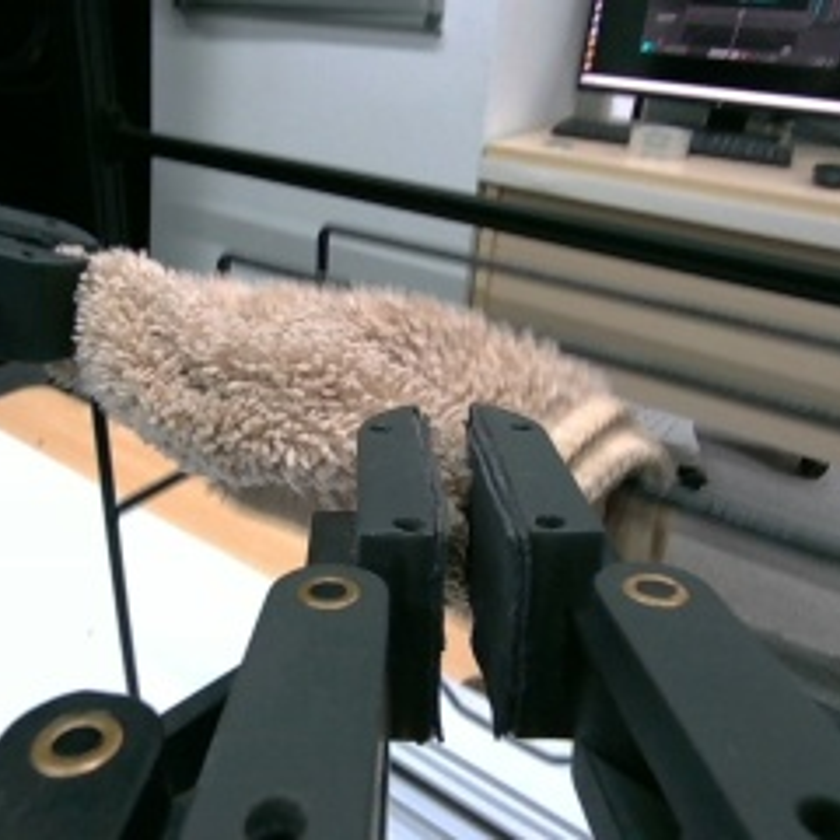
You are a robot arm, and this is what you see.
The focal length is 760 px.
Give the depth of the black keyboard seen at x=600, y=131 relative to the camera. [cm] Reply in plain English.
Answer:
Depth: 146.3 centimeters.
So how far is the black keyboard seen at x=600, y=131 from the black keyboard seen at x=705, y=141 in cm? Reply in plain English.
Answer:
Best guess: 19.2 centimeters.
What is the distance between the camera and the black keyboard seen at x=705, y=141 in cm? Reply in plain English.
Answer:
The depth is 140.2 centimeters.
